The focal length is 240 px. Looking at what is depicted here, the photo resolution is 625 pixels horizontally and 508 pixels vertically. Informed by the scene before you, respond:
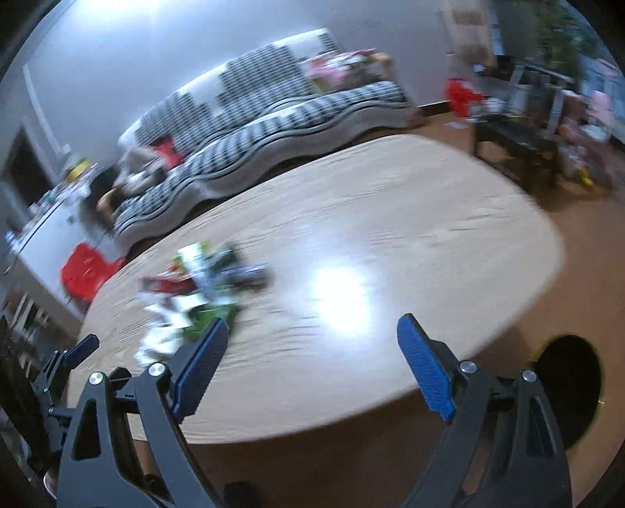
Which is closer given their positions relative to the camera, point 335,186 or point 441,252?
point 441,252

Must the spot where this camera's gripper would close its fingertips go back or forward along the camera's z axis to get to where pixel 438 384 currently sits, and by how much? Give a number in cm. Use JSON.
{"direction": "back", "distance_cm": 6.2}

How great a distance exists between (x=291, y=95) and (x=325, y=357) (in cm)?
144.1

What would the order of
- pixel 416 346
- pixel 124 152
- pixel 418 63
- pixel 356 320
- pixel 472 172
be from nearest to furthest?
pixel 416 346 → pixel 356 320 → pixel 472 172 → pixel 124 152 → pixel 418 63

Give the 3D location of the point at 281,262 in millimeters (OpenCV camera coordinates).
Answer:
(-47, 10, 351)

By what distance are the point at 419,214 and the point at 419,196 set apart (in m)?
0.046

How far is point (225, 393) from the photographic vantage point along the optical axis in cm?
23.2

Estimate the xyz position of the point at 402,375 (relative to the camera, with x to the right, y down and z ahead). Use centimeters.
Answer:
(8.2, 11.1, 19.1)

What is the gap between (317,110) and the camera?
2.875ft

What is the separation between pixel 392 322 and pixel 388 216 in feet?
0.560

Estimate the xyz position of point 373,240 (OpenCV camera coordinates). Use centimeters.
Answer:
(8.1, -2.1, 31.9)

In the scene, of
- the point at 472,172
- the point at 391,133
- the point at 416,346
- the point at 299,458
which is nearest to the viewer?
the point at 416,346

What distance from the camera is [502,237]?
0.243 metres

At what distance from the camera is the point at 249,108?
3.928ft

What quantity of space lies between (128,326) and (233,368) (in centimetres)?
32.8

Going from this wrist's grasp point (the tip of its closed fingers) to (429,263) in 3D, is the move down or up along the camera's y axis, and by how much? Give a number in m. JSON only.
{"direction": "up", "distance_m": 0.027}

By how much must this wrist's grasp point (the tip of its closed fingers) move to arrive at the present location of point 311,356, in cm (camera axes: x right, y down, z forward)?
(-0.3, 6.9, 10.7)

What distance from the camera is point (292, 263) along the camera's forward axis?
1.120 ft

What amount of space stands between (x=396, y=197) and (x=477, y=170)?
7.03 inches

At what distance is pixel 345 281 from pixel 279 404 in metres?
0.162

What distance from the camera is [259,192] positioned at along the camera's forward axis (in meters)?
0.541

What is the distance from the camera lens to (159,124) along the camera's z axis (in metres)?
1.134

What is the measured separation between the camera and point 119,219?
3.156 ft

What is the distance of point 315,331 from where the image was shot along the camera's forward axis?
0.256 m

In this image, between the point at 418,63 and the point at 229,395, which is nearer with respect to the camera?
the point at 229,395

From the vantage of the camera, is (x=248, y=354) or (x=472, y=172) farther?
(x=472, y=172)

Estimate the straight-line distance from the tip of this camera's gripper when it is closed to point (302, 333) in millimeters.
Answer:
141
